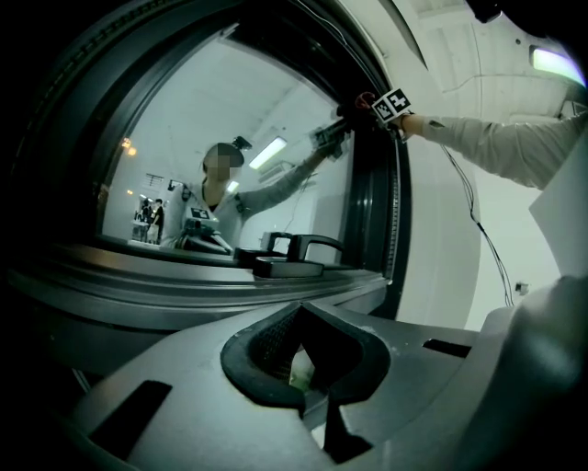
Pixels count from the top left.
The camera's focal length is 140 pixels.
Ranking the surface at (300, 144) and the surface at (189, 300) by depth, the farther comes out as the surface at (300, 144).
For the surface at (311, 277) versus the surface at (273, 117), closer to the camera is the surface at (311, 277).
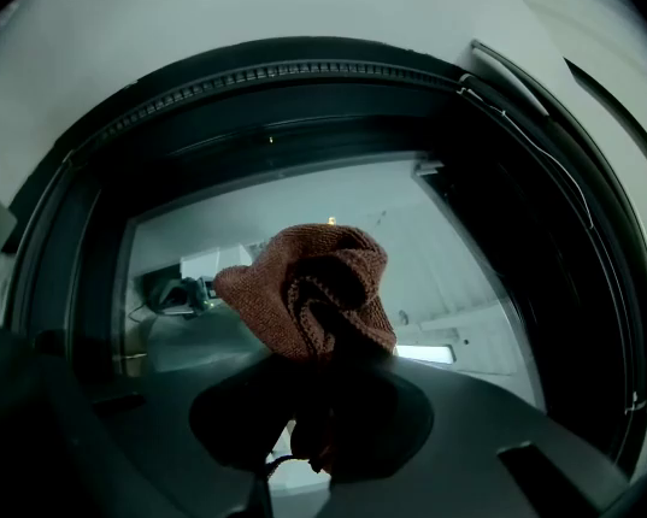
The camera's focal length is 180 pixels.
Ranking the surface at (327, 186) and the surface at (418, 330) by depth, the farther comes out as the surface at (418, 330).
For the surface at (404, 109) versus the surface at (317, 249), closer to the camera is the surface at (317, 249).
